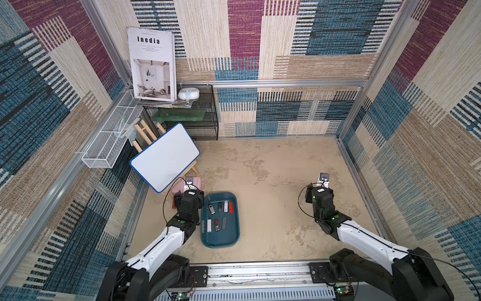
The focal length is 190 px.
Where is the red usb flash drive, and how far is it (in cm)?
(231, 210), 91.0 cm
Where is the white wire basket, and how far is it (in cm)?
(102, 154), 70.9 cm
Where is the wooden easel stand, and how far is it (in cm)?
(146, 138), 82.5 cm
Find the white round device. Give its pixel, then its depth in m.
(186, 93), 0.884 m
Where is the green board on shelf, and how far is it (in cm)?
(162, 114), 101.2 cm
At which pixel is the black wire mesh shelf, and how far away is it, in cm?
(200, 122), 117.1 cm
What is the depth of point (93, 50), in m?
0.737
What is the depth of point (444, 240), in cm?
63.4
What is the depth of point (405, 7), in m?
0.727
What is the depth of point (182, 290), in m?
0.721
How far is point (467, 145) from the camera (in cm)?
56.0
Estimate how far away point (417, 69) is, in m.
0.711
